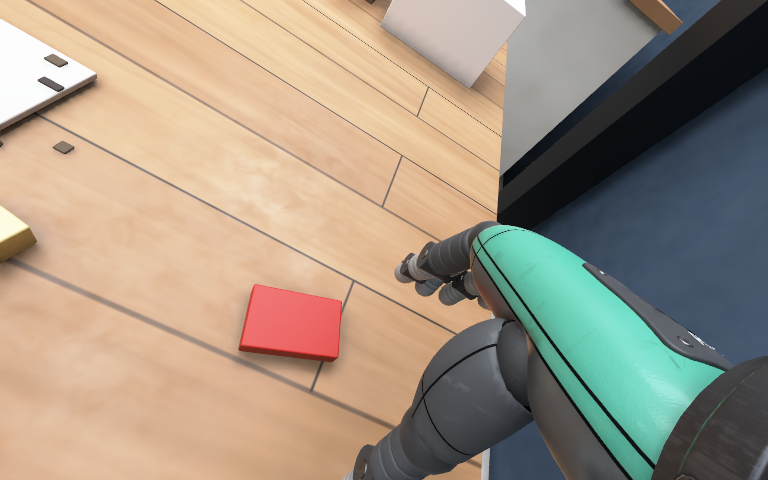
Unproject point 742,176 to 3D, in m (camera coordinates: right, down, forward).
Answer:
(1.031, -0.183, 1.002)

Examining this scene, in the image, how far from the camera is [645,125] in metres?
1.232

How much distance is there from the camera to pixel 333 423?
0.319m

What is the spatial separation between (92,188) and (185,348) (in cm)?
17.7

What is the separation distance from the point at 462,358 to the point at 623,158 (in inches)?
61.81

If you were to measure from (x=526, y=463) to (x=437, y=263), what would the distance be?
130.9 cm

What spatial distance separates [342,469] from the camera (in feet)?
0.995

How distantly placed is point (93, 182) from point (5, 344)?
0.153 m

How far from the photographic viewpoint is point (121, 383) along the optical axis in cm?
26.4

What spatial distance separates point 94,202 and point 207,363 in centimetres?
18.3

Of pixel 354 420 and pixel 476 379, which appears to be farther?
pixel 354 420

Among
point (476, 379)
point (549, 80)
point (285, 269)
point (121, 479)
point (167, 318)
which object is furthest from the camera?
point (549, 80)

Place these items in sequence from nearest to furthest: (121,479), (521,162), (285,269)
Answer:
(121,479), (285,269), (521,162)

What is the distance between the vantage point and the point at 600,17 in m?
1.355

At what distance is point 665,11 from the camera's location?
127.5cm

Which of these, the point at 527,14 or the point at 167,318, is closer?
the point at 167,318

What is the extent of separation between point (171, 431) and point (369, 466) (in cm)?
21.4

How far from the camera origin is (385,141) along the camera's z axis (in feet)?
1.883

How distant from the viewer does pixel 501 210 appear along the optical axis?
5.506ft

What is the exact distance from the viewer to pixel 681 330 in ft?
0.262

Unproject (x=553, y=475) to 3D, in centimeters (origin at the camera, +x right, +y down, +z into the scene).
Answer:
(51.4, 71.4, 105.6)

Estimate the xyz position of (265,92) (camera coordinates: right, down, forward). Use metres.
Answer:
(-0.170, -0.212, 0.501)
